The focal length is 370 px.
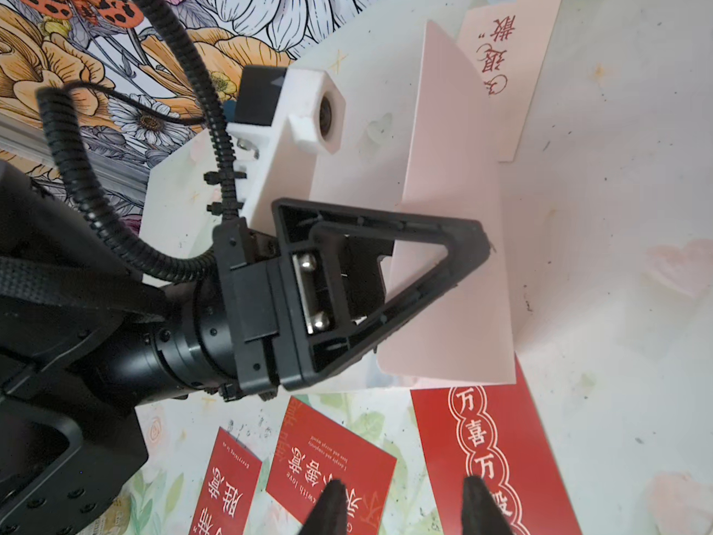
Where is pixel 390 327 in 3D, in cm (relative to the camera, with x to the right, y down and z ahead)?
(1.4, 2.2, 13.8)

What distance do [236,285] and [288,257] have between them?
24mm

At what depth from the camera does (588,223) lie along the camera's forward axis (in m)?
0.238

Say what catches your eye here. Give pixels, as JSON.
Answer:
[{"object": "album cover", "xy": [456, 317]}]

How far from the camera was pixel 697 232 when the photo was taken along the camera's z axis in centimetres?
19.7

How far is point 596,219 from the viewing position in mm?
236

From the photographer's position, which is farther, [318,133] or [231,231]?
[318,133]

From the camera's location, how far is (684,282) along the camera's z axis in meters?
0.196

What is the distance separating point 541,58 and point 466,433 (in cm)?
28.5

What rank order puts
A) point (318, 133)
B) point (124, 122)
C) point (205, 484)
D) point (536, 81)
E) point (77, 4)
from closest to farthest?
1. point (318, 133)
2. point (536, 81)
3. point (205, 484)
4. point (77, 4)
5. point (124, 122)

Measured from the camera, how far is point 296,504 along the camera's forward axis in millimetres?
352

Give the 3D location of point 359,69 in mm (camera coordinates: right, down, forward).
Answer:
(7, -215, 443)

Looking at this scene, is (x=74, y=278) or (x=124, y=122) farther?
(x=124, y=122)

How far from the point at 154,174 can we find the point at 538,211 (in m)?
0.755

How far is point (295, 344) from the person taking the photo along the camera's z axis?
13.7 centimetres

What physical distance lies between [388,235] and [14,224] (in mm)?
130

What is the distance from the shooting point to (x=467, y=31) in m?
0.349

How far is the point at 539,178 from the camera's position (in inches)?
10.60
